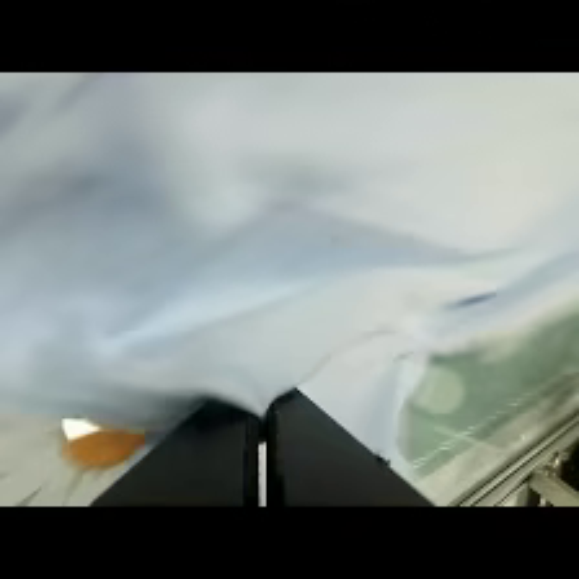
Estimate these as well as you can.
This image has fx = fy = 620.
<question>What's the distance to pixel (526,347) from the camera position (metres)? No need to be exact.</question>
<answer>0.45 metres.</answer>
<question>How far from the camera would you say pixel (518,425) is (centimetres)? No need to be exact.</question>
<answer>51 centimetres.</answer>
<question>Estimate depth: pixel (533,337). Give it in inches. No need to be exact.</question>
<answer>18 inches.</answer>
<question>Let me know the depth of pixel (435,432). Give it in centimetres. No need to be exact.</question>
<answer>40 centimetres.</answer>
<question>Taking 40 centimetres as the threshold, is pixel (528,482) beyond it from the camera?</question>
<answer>Yes.</answer>
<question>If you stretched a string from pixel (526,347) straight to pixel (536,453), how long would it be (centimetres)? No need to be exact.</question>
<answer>16 centimetres.</answer>
